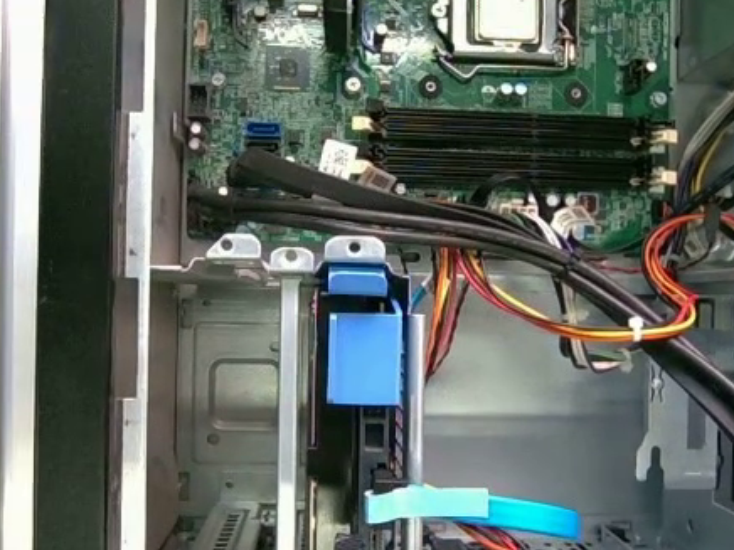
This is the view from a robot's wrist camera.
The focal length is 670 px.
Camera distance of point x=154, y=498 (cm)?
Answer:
Approximately 26.8 cm.
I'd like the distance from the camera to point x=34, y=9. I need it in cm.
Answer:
Approximately 34.3 cm.
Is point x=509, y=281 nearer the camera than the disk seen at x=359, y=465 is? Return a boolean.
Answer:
False
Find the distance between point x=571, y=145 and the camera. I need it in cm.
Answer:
Approximately 33.6 cm.
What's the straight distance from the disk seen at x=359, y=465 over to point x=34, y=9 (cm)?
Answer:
Approximately 29.7 cm.
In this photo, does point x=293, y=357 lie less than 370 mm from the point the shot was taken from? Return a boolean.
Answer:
True
